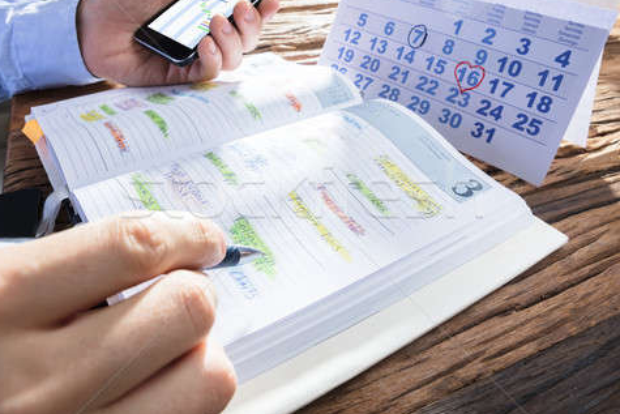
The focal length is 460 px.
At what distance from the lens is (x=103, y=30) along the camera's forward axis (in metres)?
0.47

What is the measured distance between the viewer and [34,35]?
46 centimetres

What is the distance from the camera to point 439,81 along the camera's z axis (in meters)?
0.43

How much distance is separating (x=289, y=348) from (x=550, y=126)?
0.28 metres

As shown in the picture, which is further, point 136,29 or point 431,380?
point 136,29

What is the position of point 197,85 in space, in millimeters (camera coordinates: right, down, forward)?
(-110, -119, 441)

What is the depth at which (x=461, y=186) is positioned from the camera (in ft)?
1.06

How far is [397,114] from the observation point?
0.38 m

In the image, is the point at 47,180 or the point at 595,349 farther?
the point at 47,180

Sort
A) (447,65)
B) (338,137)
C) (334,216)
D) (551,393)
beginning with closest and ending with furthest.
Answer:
(551,393), (334,216), (338,137), (447,65)

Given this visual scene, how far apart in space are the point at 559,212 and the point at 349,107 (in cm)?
18

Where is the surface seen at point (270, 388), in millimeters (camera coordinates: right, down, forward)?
(-18, 82, 210)

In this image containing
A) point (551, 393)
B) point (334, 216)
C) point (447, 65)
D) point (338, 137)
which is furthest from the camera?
point (447, 65)

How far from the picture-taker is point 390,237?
28cm

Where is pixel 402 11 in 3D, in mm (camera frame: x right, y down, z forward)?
(92, -194, 447)

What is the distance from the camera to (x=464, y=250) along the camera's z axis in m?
0.28

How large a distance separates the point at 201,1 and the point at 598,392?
470 millimetres

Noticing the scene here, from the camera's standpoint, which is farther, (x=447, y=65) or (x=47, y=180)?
(x=447, y=65)

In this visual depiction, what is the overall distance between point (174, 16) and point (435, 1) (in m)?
0.26

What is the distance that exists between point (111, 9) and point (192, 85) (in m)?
0.14

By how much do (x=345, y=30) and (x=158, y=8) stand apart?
21 centimetres

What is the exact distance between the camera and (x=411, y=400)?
217 millimetres

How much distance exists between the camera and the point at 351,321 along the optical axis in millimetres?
241
